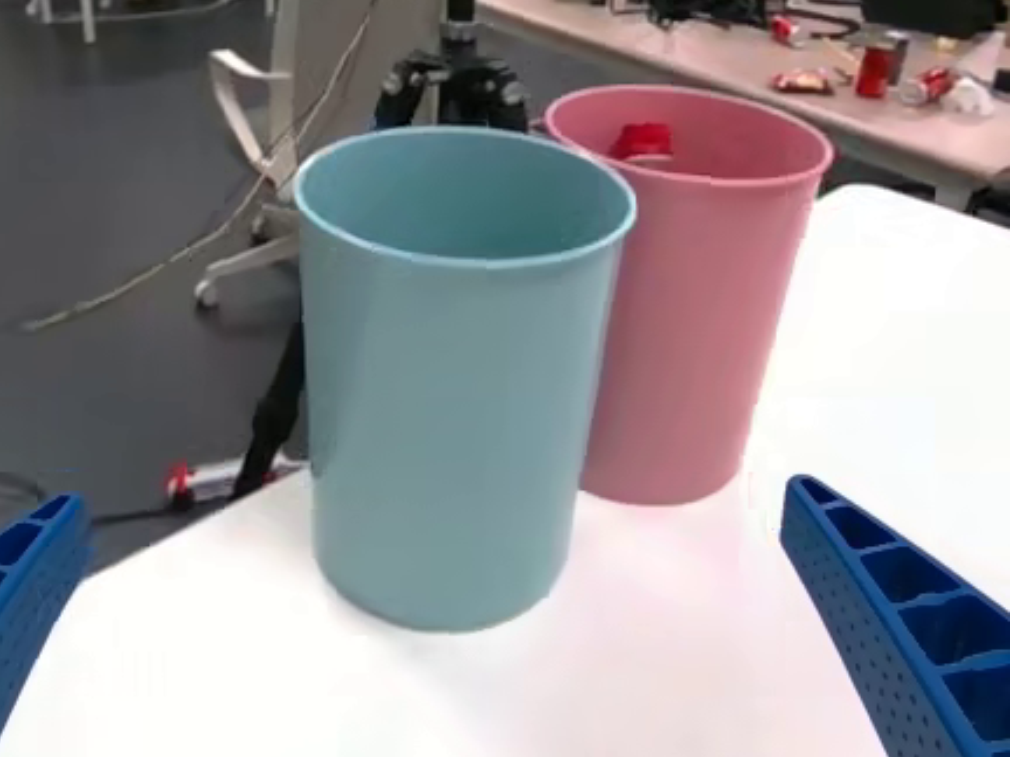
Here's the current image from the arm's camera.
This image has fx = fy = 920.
Based on the photo, the length of the light blue bin at <461, 389> is estimated at 11 in.
Between the light blue bin at <461, 389> and the pink bin at <695, 316>, the one more in the foreground is the light blue bin.
The straight-line distance between the red cap at <644, 139> and the pink bin at <695, 316> is 6 in.
The true width of the light blue bin at <461, 389> is 6 in.
In camera coordinates, the red cap has a depth of 23 in.
